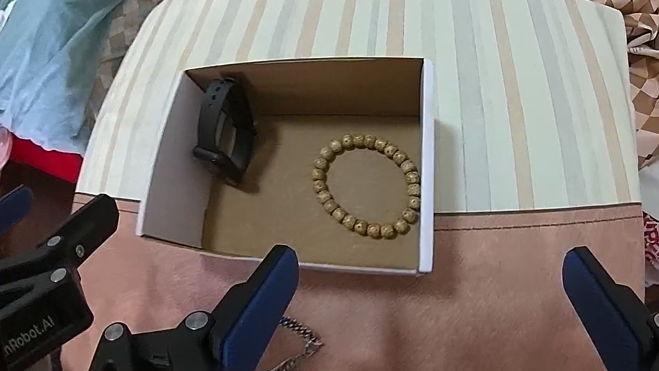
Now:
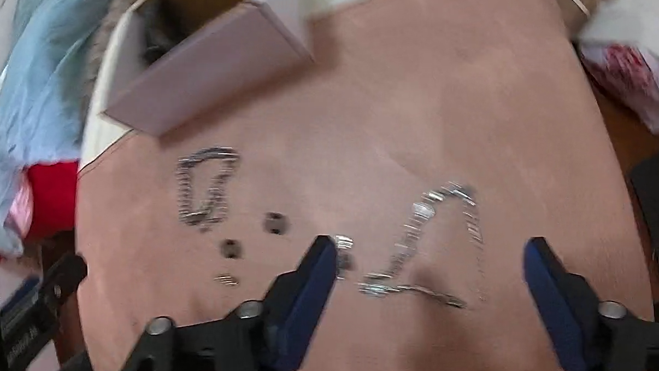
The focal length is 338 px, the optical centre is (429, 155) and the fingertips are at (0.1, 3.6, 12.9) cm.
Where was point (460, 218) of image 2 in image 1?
out of view
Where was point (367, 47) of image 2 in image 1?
[487, 281]
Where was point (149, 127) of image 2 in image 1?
[193, 244]
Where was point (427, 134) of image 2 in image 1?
out of view
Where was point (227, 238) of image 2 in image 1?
out of view
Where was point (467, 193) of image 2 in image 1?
out of view
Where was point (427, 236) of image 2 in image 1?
out of view
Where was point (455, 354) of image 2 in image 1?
out of view
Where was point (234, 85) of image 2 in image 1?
[331, 269]
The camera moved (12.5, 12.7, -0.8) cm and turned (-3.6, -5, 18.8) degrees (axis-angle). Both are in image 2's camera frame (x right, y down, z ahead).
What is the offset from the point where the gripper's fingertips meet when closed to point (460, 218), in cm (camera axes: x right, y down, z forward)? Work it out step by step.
Match in image 1: out of view, so can't triangulate
Estimated depth ~ 18.0 cm
Right of the camera = (x - centre x) * depth / focal length = (460 - 429) * 18.0 / 338 = 1.7 cm
Down from the camera = (y - centre y) * depth / focal length = (218 - 155) * 18.0 / 338 = 3.4 cm
From the fingertips = (right, down, depth) - fingertips = (1.7, 3.4, 18.0) - (0.1, 3.6, 12.9) = (1.6, -0.2, 5.1) cm
Would the fingertips close on that exact spot? no
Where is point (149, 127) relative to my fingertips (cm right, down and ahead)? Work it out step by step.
Match in image 1: (193, 244)
Lens distortion: too large to triangulate
Estimated depth ~ 21.9 cm
Right of the camera ~ -24.5 cm
Down from the camera ~ -2.4 cm
From the fingertips = (right, down, depth) - fingertips = (-24.5, -2.4, 21.9) - (0.1, 3.6, 12.9) = (-24.6, -6.0, 9.0) cm
Would the fingertips close on that exact spot? no
